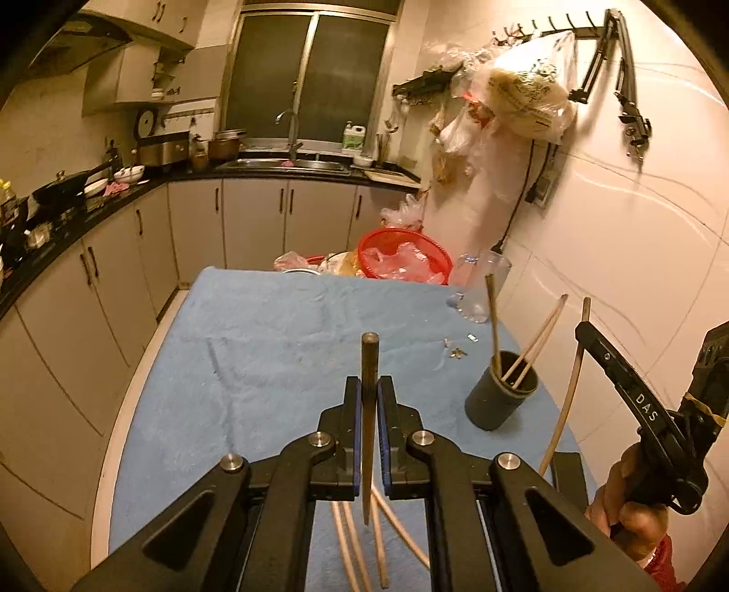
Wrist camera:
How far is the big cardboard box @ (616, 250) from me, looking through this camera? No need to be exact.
big cardboard box not visible

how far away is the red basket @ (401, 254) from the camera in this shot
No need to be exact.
846 mm

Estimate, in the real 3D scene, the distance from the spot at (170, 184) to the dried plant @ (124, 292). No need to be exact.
not in the image

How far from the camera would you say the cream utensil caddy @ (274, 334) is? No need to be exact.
not visible

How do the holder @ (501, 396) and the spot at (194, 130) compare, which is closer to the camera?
the holder @ (501, 396)

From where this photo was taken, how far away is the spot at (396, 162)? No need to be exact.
1717 mm

